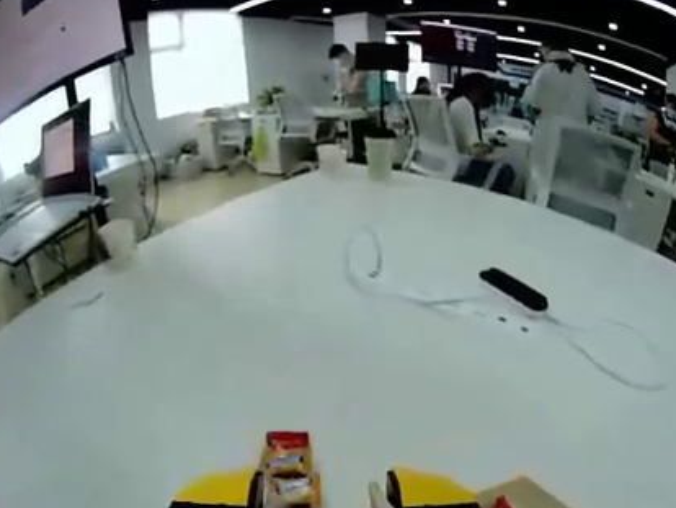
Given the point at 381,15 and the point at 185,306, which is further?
the point at 381,15

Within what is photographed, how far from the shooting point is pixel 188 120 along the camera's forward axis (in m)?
4.99

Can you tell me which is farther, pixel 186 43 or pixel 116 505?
pixel 186 43

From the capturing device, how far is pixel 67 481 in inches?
9.38

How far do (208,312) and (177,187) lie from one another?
12.387ft

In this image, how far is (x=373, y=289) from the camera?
683mm

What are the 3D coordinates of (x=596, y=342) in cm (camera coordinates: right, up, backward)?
(50.4, -14.5, -51.4)

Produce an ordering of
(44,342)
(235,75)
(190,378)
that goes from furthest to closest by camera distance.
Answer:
(235,75) > (44,342) > (190,378)

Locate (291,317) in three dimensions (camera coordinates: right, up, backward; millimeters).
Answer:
(-80, -109, -582)

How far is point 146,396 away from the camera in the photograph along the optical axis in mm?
388

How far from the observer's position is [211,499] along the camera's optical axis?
6.7cm

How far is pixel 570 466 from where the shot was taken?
0.28 metres

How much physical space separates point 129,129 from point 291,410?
5.29 m

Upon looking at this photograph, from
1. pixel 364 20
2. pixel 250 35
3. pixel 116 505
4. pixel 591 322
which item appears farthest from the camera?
pixel 250 35

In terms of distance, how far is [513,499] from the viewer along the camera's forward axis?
241 mm

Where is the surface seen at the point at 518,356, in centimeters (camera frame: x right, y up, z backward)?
(29.3, -15.4, -48.3)

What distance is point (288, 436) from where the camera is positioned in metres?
0.33

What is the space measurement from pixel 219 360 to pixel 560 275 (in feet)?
2.79

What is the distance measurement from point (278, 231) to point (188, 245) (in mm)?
269

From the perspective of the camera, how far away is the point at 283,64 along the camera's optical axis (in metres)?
5.48

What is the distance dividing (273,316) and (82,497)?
423 millimetres

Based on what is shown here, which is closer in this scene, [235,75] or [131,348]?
[131,348]

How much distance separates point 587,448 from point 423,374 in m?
0.26
